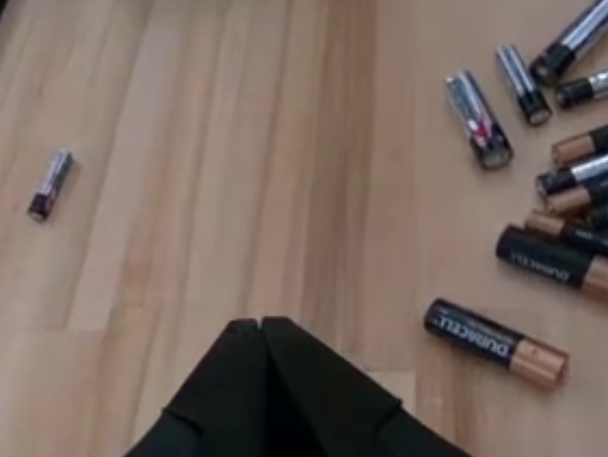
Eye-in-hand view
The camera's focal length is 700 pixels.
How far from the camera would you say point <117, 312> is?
31.9 cm

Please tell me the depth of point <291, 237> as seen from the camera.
31.8 cm

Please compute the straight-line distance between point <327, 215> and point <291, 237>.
1.9 cm

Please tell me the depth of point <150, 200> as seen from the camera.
35.2 cm

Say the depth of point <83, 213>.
35.9 cm

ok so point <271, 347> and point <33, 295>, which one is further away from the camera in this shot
point <33, 295>

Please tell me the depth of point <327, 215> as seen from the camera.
32.0 cm

